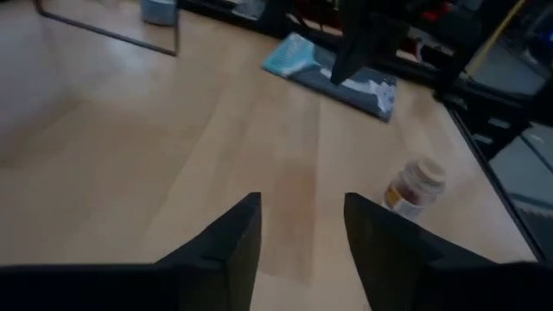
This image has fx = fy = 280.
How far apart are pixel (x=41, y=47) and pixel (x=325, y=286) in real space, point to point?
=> approx 16.4in
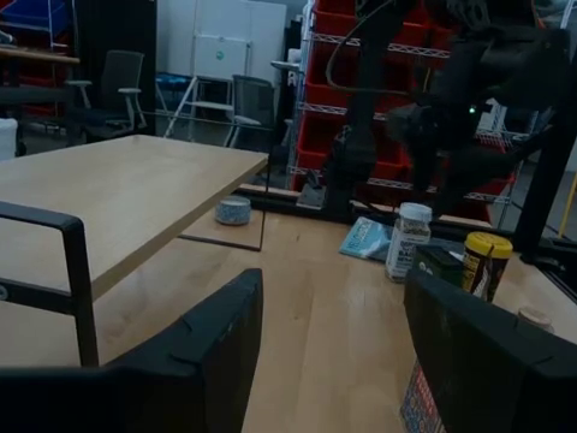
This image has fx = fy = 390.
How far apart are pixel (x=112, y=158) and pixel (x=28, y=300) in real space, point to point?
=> approx 10.3in
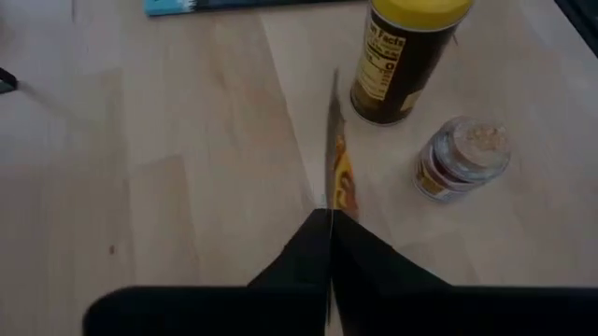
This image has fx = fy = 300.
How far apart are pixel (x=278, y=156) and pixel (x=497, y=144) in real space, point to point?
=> approx 5.2in
